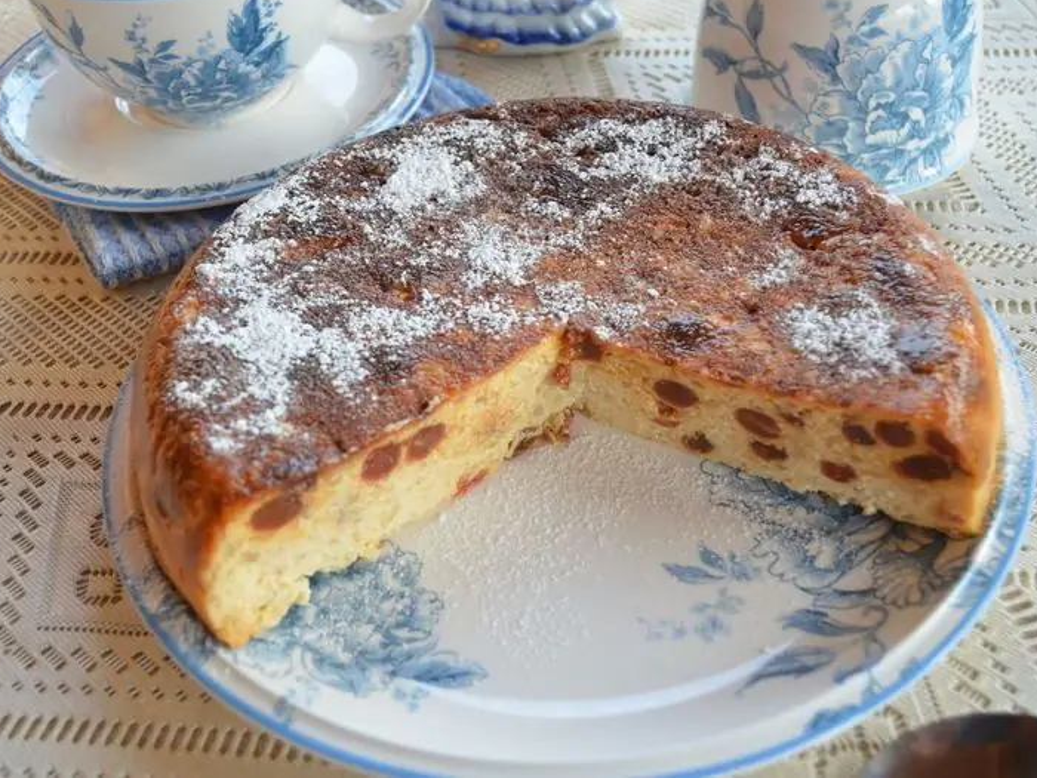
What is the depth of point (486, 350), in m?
0.421
